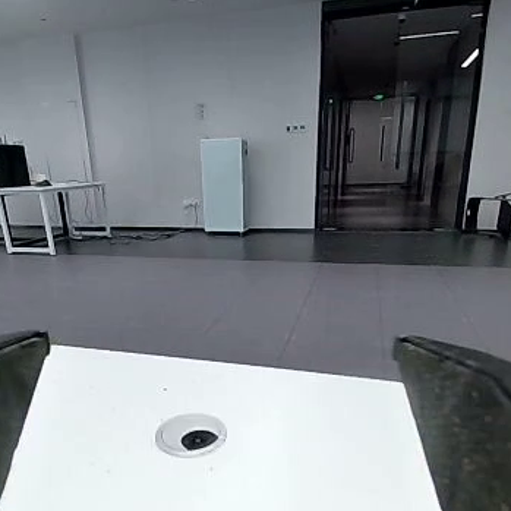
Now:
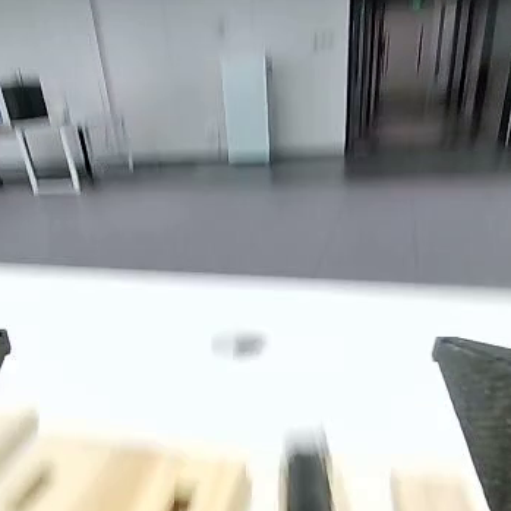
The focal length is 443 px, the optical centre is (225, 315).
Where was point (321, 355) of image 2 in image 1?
[277, 437]
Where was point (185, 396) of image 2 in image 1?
[115, 484]
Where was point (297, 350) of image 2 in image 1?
[251, 431]
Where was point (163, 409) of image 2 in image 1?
[85, 500]
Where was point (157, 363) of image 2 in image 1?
[89, 442]
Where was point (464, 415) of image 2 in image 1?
on the gripper
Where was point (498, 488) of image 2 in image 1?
on the gripper
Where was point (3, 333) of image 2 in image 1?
on the gripper
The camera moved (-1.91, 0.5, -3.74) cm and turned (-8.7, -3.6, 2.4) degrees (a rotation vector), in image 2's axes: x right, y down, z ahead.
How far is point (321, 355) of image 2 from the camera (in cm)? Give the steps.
Same point in image 1: (277, 437)
Lens distortion: small
Without the rotation = (277, 437) rotated by (8.7, 3.6, -2.4) degrees = (307, 365)
Disparity in x = 307 - 321 = -14 px
Pixels from centre = 307 - 225 = 82 px
Depth = (focal length * move right - pixels from centre * move ahead) / disparity = (443 * (-1.91) - 82 * (-3.74)) / (-14) = (-846.13 - (-306.68)) / (-14) = -539.45 / (-14) = 38.5 cm
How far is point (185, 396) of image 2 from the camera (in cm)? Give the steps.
Same point in image 1: (115, 484)
Lens distortion: small
Without the rotation = (115, 484) rotated by (8.7, 3.6, -2.4) degrees = (154, 413)
Disparity in x = 154 - 185 = -31 px
Pixels from centre = 154 - 225 = -71 px
Depth = (focal length * move right - pixels from centre * move ahead) / disparity = (443 * (-1.91) - (-71) * (-3.74)) / (-31) = (-846.13 - 265.54) / (-31) = -1111.67 / (-31) = 35.9 cm
